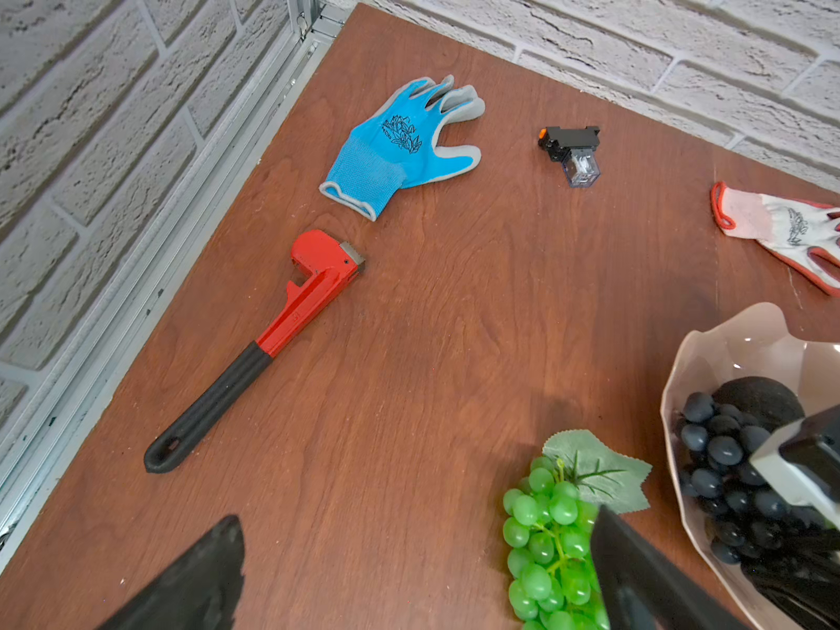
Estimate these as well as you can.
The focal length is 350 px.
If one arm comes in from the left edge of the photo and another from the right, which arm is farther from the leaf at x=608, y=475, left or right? left
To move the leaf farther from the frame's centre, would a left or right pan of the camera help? left
